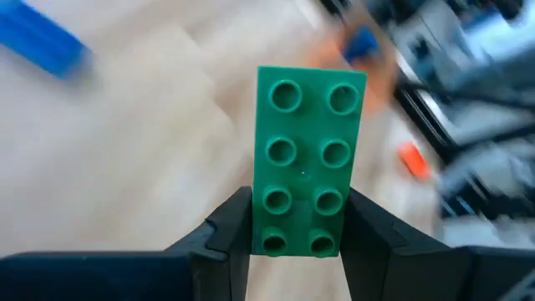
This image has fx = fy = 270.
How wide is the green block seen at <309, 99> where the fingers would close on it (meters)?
0.029
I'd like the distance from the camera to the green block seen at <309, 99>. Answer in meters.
0.075
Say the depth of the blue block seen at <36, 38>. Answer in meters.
0.209
